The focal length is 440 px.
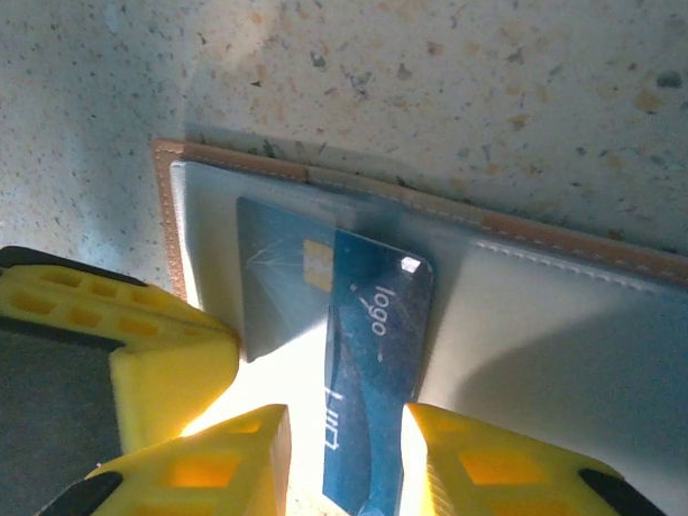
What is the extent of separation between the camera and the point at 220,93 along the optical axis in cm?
11.6

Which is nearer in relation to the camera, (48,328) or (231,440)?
(231,440)

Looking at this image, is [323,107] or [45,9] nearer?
[323,107]

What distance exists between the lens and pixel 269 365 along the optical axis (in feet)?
0.413

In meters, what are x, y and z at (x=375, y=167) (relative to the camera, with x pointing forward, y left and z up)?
(0.095, -0.007, 0.019)

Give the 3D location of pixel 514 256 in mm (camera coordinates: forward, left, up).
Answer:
(80, -31, 0)

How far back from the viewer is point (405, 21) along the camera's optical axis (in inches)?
3.19

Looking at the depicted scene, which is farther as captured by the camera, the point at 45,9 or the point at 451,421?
the point at 45,9

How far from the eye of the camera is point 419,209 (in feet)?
0.297

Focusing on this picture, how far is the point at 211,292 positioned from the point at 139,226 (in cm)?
5.4

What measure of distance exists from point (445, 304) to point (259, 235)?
4.9 centimetres

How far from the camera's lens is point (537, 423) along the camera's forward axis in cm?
8.6

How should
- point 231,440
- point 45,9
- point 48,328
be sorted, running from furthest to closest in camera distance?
1. point 45,9
2. point 48,328
3. point 231,440

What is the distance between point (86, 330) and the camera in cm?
9.8

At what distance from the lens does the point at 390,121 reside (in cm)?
9.0

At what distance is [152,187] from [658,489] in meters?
0.156

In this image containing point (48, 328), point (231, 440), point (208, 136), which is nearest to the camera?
point (231, 440)

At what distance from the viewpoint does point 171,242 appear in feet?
0.488

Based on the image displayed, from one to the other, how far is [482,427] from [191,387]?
7.4cm

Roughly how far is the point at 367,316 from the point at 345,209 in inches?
0.96

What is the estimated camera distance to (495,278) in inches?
3.24

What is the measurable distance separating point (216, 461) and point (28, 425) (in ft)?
0.170

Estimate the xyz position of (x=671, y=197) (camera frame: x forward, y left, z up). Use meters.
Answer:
(0.066, -0.049, 0.009)
